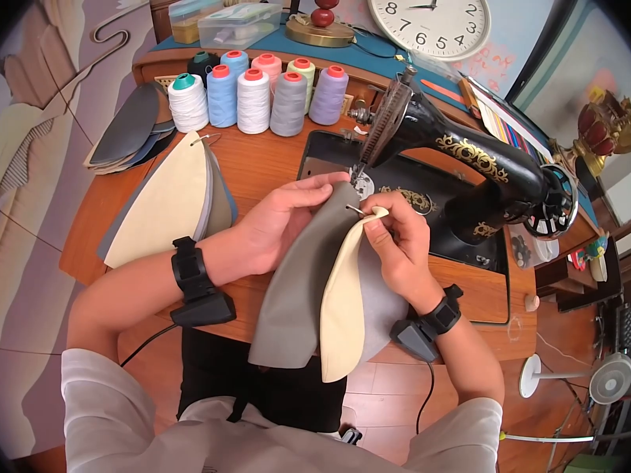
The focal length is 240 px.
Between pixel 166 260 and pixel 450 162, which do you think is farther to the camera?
pixel 450 162

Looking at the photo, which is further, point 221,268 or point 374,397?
point 374,397

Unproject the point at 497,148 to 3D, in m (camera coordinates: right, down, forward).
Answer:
(0.222, -0.111, 0.219)

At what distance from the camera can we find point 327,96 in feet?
1.132

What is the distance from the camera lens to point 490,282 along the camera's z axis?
35.4cm

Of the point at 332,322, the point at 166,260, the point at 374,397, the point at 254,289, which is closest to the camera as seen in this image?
the point at 166,260

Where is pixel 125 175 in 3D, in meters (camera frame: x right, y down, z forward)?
(-0.328, -0.110, 0.313)

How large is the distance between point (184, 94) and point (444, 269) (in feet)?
1.577

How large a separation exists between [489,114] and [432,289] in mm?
412

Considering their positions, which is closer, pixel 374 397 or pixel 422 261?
pixel 422 261

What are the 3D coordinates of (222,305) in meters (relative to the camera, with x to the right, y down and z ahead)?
(-0.093, 0.069, 0.223)

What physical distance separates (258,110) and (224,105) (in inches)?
2.39

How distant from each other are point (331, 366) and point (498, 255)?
0.413 meters

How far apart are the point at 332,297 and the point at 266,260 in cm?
7.9

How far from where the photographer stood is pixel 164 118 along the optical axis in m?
0.325

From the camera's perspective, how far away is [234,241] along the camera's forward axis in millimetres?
227

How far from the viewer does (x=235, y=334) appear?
25.3cm

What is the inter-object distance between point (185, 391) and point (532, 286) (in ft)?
2.725

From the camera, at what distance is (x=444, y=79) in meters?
0.426

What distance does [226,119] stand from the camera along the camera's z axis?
345mm

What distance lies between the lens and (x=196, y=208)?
0.272 metres

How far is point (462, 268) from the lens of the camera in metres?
0.349

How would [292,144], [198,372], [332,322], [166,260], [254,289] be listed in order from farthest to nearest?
[198,372]
[292,144]
[254,289]
[332,322]
[166,260]
